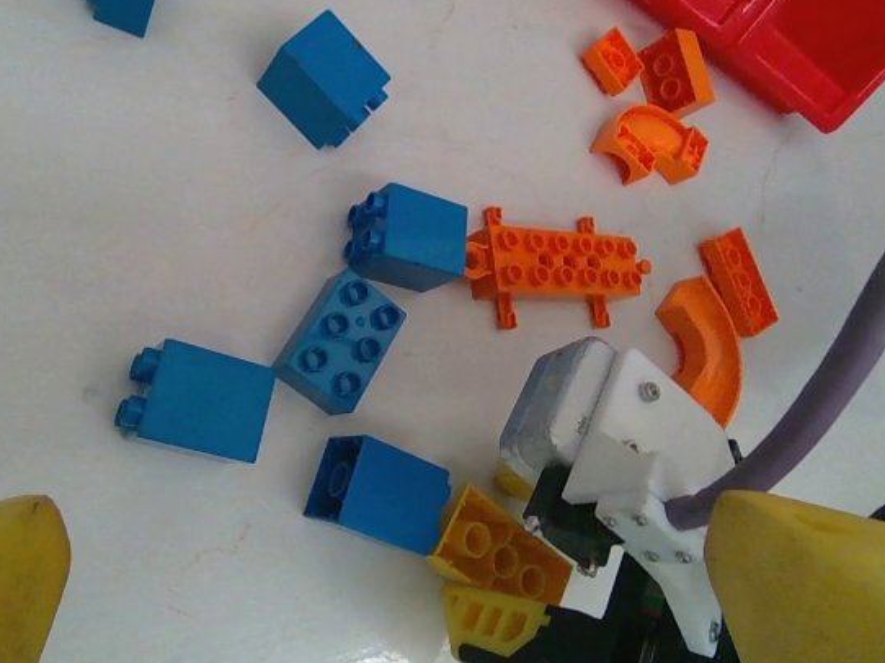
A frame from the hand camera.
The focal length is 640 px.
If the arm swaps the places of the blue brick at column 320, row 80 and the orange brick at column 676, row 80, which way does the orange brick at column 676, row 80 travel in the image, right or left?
left

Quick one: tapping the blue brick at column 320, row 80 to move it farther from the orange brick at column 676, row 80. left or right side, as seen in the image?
right

